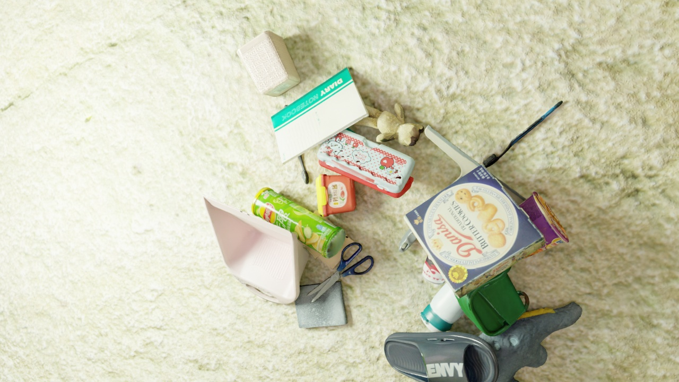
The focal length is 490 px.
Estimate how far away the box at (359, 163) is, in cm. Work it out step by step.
Opposite edges: (323, 143), (412, 181)
Actual span parallel to the image plane: about 19.9 cm
Span in the image = sqrt((412 - 323)^2 + (181 - 143)^2) = 97 px
Depth = focal length * actual span / span in the image = 490 * 19.9 / 97 = 100.5 cm
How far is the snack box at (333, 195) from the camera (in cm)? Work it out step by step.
Opposite edges: (324, 174), (324, 216)
Actual span parallel to the image plane: about 9.2 cm
Span in the image = 216 - 174 = 42 px
Depth = focal length * actual span / span in the image = 490 * 9.2 / 42 = 107.3 cm
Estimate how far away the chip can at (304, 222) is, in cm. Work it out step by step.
Opposite edges: (254, 198), (341, 247)
Actual span parallel to the image plane: about 21.6 cm
Span in the image = sqrt((341 - 254)^2 + (247 - 198)^2) = 100 px
Depth = focal length * actual span / span in the image = 490 * 21.6 / 100 = 105.8 cm
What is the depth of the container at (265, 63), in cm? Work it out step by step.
Opposite edges: (255, 37), (285, 91)
Actual span parallel to the image plane: about 13.8 cm
Span in the image = sqrt((285 - 255)^2 + (91 - 37)^2) = 62 px
Depth = focal length * actual span / span in the image = 490 * 13.8 / 62 = 109.1 cm
